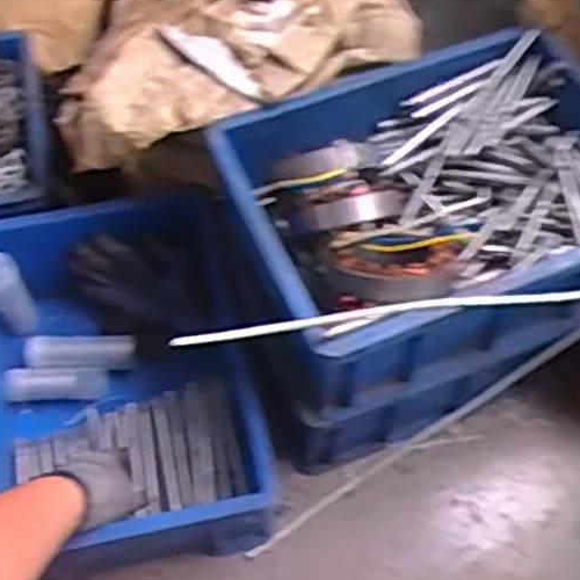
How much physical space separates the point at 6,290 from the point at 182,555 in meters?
0.365

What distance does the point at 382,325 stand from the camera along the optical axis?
712 mm

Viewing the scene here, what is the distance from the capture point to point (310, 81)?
87.6 centimetres

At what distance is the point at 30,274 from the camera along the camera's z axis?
39.08 inches

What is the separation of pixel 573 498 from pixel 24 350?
2.171ft

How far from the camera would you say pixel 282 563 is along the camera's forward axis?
862 mm

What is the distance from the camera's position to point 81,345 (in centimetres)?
98.4

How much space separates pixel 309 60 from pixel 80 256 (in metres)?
0.346

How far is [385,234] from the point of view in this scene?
0.770m

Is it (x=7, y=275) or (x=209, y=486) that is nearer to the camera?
(x=209, y=486)

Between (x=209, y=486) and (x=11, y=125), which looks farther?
(x=11, y=125)

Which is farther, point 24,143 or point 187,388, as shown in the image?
point 24,143

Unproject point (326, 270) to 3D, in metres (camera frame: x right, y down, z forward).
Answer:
(0.037, -0.019, 0.825)

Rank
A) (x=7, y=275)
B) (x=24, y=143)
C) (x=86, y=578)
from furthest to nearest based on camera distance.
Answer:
(x=24, y=143)
(x=7, y=275)
(x=86, y=578)

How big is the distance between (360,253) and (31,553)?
385mm

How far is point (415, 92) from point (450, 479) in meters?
0.443

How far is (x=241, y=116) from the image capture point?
2.768 ft

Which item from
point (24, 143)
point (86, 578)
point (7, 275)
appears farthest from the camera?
point (24, 143)

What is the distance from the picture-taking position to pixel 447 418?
953mm

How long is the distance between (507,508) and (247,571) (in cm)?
30.0

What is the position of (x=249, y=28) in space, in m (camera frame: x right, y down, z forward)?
(-0.044, -0.285, 0.910)

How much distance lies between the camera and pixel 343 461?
0.945 meters

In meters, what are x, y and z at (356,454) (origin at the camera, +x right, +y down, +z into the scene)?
(0.078, 0.192, 0.948)
